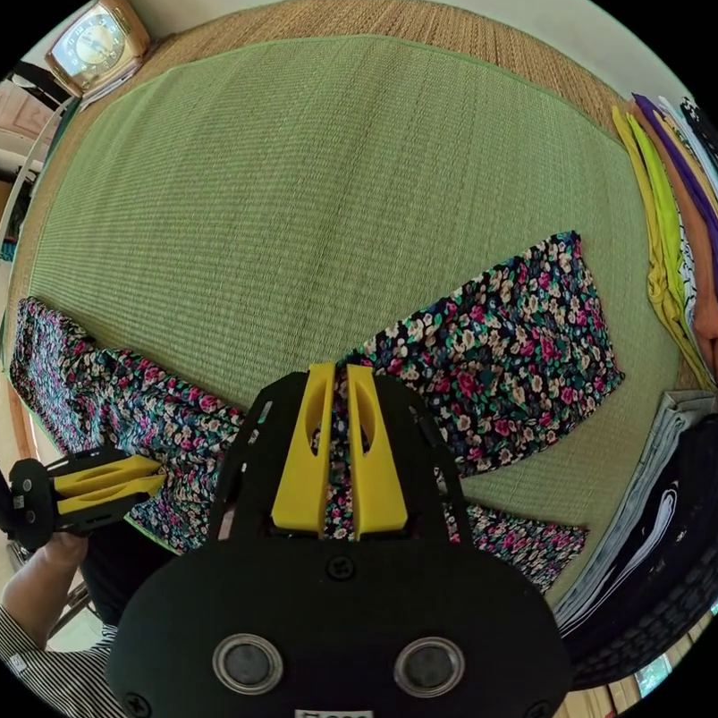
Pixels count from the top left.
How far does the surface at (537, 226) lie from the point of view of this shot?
About 6.4 in
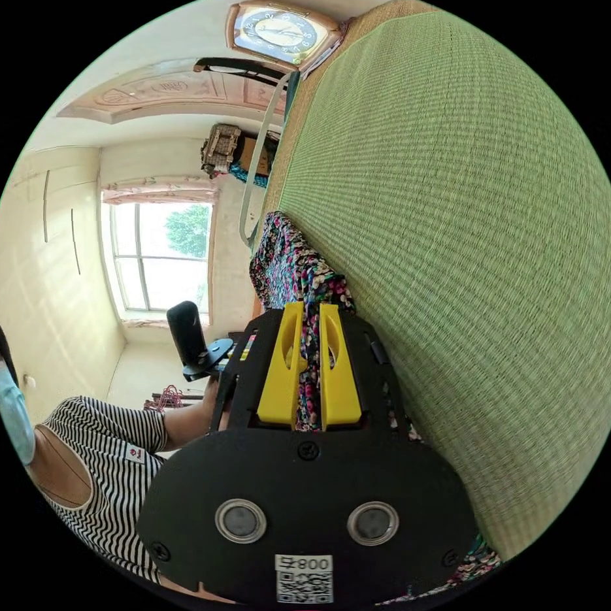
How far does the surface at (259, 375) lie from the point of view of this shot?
About 2.8 in
